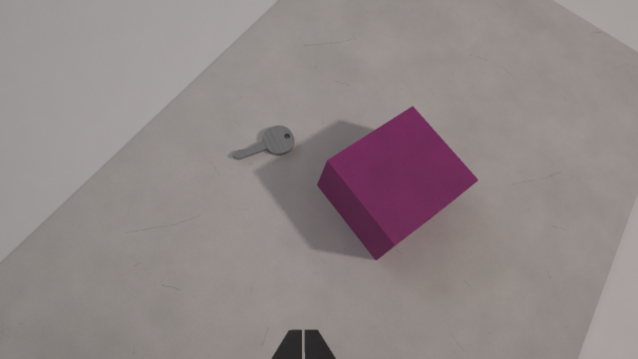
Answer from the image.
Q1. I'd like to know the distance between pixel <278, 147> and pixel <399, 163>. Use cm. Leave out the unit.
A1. 7.9

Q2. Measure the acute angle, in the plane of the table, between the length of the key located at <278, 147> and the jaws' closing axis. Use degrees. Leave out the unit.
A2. 26

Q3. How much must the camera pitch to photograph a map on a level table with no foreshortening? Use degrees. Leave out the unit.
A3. 25

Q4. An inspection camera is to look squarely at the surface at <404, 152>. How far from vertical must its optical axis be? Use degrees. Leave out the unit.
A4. 0

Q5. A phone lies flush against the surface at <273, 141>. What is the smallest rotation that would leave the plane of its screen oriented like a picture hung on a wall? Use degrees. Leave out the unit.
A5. 90

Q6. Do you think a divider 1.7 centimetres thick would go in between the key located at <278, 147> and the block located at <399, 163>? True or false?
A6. true

